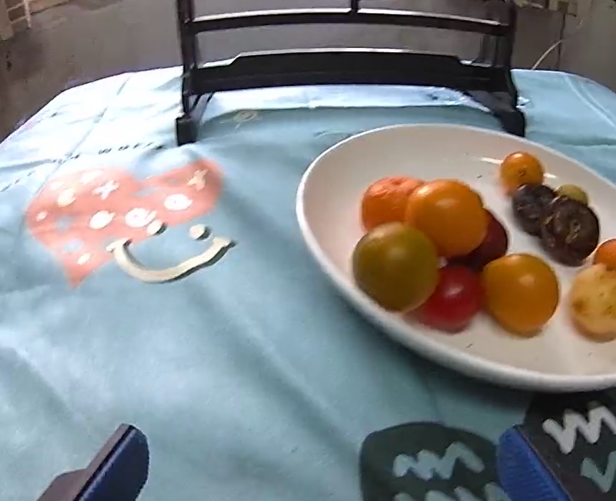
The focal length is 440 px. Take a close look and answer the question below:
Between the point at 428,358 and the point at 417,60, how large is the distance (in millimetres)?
368

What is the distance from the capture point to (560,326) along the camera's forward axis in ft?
0.683

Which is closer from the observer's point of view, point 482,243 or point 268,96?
point 482,243

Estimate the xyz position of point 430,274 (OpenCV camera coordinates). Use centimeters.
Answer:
(5.3, 1.0, 18.5)

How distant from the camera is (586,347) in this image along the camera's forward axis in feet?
0.641

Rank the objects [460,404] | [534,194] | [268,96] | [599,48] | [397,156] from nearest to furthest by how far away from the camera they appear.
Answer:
1. [460,404]
2. [534,194]
3. [397,156]
4. [268,96]
5. [599,48]

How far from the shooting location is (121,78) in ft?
1.941

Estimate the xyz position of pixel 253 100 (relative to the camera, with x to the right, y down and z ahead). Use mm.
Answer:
(-62, -170, 475)

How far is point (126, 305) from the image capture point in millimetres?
230

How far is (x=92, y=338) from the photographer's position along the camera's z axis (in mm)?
211

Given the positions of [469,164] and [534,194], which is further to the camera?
[469,164]

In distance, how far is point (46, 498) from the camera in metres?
0.069

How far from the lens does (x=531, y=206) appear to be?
0.877 feet

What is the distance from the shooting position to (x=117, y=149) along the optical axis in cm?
38.7

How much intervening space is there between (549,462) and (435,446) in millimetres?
90

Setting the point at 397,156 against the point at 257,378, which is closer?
the point at 257,378

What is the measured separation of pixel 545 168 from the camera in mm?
323

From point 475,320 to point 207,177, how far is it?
0.221 meters

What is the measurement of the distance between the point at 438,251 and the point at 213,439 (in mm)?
130

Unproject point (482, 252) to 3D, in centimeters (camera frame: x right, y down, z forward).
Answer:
(8.9, 0.0, 21.4)

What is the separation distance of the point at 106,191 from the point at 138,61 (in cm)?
83.6

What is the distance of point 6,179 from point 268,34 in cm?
80.0

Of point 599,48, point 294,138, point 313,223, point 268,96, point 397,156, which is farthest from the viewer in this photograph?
point 599,48
